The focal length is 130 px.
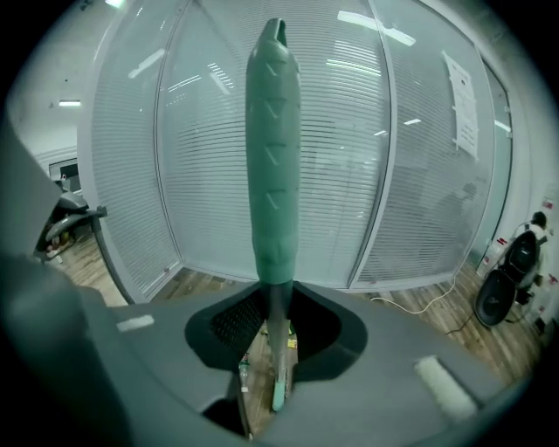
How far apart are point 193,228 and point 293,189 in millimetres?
902

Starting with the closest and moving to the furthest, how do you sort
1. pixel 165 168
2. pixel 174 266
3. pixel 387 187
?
pixel 387 187
pixel 165 168
pixel 174 266

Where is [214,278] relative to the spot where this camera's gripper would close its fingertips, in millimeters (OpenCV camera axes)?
(-471, 354, 739)

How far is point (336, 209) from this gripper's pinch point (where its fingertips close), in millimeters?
600

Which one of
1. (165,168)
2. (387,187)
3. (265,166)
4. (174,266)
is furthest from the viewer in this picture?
(174,266)

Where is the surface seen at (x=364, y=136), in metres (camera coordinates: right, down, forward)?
(0.381, -0.387, 0.481)

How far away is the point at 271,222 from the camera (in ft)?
0.22

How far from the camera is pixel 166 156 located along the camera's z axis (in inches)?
23.82

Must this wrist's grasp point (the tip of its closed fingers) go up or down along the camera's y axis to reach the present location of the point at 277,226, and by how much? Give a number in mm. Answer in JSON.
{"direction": "up", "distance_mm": 50}

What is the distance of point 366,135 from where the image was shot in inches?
18.85

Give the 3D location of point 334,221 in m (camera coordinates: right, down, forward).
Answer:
(0.270, 0.000, 0.646)

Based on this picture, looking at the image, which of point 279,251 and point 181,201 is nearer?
point 279,251

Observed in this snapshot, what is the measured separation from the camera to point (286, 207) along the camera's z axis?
0.213ft

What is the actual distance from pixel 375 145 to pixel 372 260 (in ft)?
2.09

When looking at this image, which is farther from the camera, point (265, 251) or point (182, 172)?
point (182, 172)

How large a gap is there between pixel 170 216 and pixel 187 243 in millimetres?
217

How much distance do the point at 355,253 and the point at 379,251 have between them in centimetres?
14.8

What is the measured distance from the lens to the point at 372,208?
597mm

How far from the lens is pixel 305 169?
574mm

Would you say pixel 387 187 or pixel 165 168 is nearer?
pixel 387 187

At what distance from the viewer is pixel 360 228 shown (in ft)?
2.11

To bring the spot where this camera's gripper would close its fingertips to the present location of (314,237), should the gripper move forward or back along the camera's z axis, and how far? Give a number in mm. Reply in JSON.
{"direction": "forward", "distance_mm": 585}

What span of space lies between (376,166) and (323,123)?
0.32m

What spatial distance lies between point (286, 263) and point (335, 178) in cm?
59.9

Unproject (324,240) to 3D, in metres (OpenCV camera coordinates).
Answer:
(0.235, 0.104, 0.691)

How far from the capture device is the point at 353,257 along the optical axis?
71.3 centimetres

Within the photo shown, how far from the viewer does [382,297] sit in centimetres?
69.4
